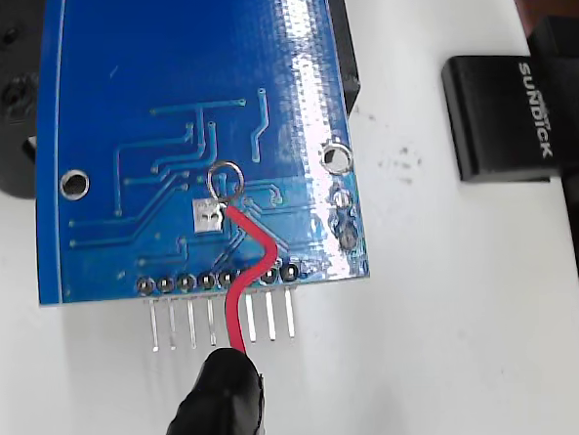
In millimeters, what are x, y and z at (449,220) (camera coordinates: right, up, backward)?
(62, -1, -256)

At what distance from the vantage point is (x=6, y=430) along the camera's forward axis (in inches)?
8.82

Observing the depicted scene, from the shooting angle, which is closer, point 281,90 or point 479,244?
point 281,90

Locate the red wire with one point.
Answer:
(256, 269)

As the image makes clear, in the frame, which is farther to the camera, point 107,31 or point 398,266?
point 398,266

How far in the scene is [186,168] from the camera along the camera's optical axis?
0.561ft

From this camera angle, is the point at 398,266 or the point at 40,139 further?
the point at 398,266

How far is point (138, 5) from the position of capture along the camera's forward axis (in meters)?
0.182

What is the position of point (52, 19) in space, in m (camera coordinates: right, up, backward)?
(-0.071, 0.059, -0.180)

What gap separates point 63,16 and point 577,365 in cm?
22.9

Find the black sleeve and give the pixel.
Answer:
(218, 403)

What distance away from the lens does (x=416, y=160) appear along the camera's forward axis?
261mm

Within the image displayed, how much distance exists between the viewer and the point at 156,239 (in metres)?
0.166

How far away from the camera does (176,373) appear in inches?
9.25

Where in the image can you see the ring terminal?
[224, 179]

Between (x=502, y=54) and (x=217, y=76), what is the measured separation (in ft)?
0.506

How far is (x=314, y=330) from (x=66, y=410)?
0.323 ft

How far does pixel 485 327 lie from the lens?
0.809ft

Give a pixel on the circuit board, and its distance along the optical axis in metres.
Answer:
(193,95), 0.176 metres

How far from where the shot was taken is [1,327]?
0.767 ft

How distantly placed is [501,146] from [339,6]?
9.5 centimetres
